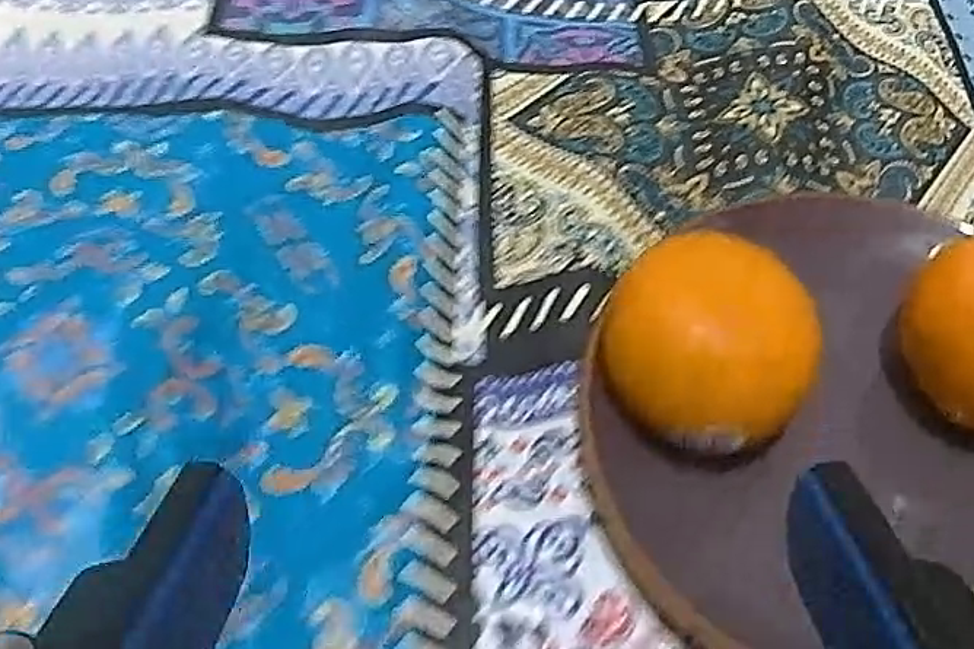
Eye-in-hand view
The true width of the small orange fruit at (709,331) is 6.0cm.
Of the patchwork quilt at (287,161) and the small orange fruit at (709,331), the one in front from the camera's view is the small orange fruit.
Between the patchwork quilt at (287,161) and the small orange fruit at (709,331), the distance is 17.4cm.
